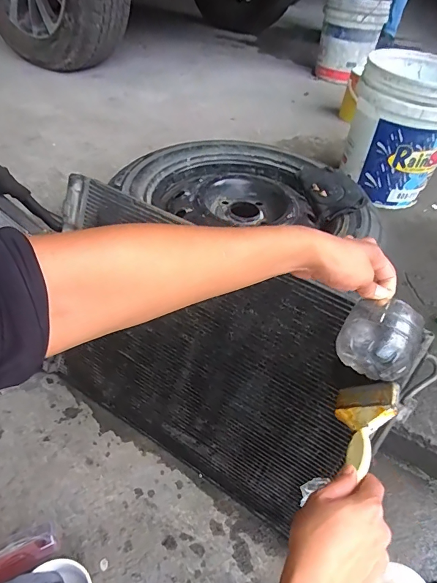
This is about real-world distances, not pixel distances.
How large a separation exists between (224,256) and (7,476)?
1.882 feet

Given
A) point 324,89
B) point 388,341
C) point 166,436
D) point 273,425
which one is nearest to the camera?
point 388,341

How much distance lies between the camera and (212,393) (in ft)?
1.95

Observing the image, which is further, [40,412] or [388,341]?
[40,412]

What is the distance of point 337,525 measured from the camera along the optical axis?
0.976ft

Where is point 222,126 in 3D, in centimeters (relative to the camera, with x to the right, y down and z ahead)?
(1.5, -62.1, 158.5)

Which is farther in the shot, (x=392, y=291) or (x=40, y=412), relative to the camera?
(x=40, y=412)

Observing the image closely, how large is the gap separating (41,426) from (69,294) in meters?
0.57

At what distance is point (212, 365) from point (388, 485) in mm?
388

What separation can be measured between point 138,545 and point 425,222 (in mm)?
1130

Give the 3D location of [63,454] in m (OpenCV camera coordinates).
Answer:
(-0.266, 0.280, 0.643)

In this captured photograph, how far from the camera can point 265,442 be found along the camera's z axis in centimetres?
56.3

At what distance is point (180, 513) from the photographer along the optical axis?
582 millimetres

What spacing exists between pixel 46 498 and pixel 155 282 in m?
0.53

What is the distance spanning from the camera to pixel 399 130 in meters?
1.07

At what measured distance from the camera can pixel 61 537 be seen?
0.55 metres

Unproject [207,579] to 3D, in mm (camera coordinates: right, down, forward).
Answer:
(-17, 414, 519)

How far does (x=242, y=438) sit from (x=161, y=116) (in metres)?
1.22

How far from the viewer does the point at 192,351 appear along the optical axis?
0.60 meters

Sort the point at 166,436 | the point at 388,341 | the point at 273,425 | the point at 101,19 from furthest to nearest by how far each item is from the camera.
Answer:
1. the point at 101,19
2. the point at 166,436
3. the point at 273,425
4. the point at 388,341

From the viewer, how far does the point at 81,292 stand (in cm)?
22.2

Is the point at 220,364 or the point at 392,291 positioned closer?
the point at 392,291

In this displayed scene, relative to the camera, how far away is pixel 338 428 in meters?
0.50
